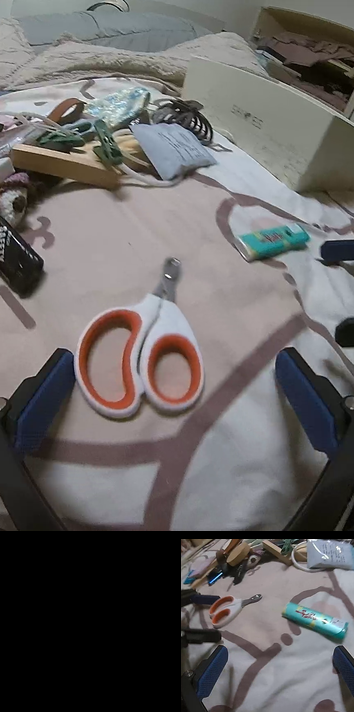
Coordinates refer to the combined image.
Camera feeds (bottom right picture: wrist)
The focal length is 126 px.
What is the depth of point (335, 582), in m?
0.177
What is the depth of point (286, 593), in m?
0.184
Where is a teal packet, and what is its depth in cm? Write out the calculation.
Pixel: (315, 620)
Edge pixels: (311, 630), (318, 611)
Size in pixels = sqrt((318 - 311)^2 + (630 - 611)^2) = 20 px
Real size ≈ 2.3 cm
Depth = focal length * real size / size in pixels = 126 * 2.3 / 20 = 14.5 cm
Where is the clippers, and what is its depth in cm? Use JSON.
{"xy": [227, 611], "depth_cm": 18.5}
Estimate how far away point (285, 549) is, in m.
0.212
